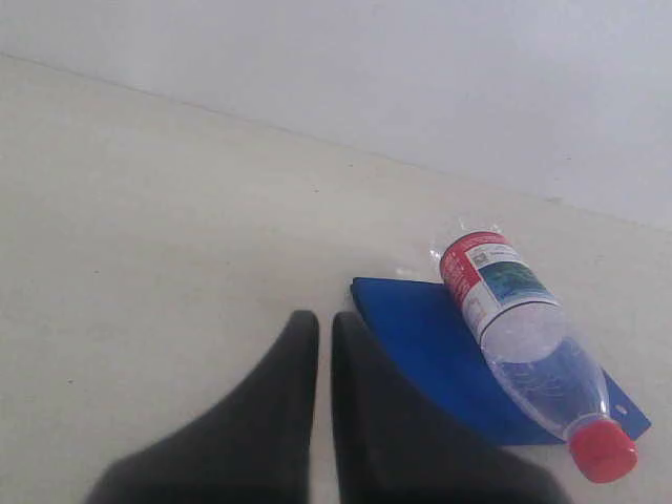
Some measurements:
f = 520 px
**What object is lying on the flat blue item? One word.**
Bottle

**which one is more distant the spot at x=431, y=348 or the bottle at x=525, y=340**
the spot at x=431, y=348

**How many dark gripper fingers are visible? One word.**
Two

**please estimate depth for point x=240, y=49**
approx. 25.8 inches

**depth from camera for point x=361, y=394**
approx. 3.1 inches

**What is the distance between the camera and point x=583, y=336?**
approx. 19.3 inches

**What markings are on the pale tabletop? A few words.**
Small scattered dark specks

